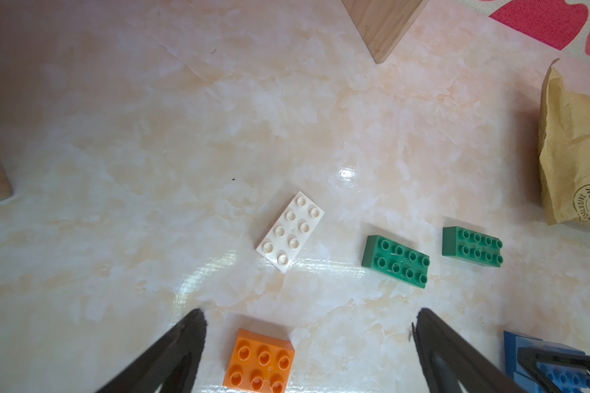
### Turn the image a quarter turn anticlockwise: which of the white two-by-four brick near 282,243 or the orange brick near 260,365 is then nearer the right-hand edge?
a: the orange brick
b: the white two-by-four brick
a

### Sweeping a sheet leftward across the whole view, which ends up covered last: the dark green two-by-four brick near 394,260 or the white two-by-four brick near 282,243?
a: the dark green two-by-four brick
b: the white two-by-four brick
b

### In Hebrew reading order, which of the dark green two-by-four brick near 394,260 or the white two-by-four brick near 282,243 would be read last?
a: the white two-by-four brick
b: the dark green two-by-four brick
a

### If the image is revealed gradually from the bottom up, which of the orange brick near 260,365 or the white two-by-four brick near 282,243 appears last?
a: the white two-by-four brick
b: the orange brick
a

